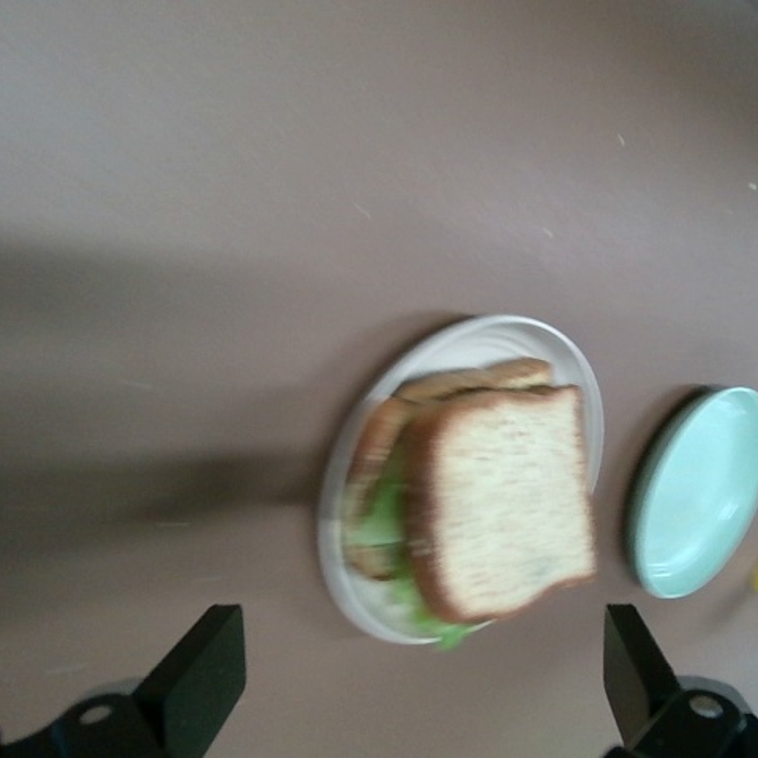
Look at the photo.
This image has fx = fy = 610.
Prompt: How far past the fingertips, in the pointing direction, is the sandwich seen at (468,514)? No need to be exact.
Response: The sandwich seen at (468,514) is 13 centimetres ahead.

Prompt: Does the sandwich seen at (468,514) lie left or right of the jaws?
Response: From what I can see, right.

